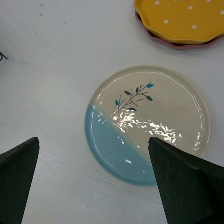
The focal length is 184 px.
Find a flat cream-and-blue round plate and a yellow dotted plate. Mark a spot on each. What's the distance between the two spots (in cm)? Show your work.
Flat cream-and-blue round plate: at (149, 126), depth: about 32.1 cm
Yellow dotted plate: at (186, 19), depth: about 33.0 cm
Gap across the image: about 20.7 cm
Depth gap = 33.0 - 32.1 = 0.9 cm
Total distance = sqrt(gap across the image^2 + depth gap^2) = sqrt(20.7^2 + 0.9^2) = 20.7 cm
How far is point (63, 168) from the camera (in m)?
0.352
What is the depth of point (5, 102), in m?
0.410
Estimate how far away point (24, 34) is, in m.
0.431
